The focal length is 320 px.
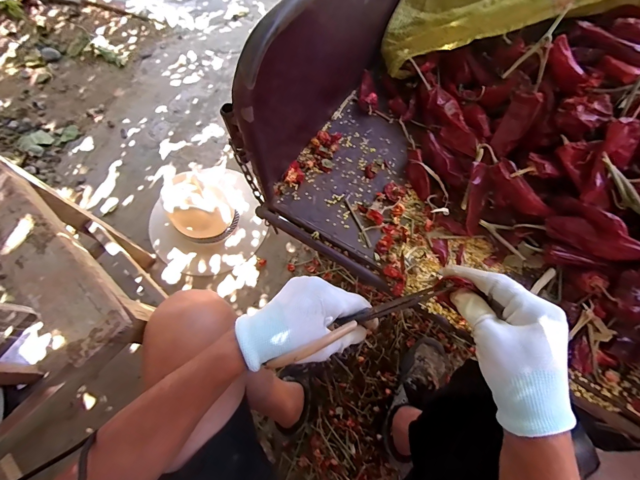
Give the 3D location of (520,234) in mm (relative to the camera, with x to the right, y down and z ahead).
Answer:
(250, -7, 395)

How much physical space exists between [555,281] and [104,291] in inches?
21.44

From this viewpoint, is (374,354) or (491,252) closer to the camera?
(491,252)

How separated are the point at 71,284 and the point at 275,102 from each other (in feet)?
1.077

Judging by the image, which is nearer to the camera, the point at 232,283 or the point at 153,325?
the point at 153,325

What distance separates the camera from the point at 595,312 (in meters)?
0.353

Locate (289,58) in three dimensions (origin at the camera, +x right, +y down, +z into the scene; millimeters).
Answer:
(-35, -209, 364)

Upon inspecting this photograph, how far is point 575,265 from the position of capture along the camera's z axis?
0.371m

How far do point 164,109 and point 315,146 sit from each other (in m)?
0.865

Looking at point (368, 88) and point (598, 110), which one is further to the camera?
point (368, 88)

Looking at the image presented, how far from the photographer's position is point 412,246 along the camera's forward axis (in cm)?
42.6

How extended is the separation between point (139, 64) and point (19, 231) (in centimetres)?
111.3

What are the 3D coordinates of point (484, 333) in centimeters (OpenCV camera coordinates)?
(13.7, 7.8, 26.3)

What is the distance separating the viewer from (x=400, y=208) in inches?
17.64

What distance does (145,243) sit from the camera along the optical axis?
34.34 inches

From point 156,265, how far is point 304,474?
61.7 cm

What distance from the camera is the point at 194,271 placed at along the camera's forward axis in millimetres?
845

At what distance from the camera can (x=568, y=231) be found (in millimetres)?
366

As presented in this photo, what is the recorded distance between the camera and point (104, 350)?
1.171ft

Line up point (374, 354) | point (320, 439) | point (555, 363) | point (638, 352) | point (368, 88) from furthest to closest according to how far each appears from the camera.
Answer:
point (374, 354) > point (320, 439) > point (368, 88) > point (638, 352) > point (555, 363)

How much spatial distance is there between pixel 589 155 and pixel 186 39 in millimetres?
1458

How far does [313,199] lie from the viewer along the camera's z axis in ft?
1.539

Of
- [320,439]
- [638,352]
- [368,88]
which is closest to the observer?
[638,352]
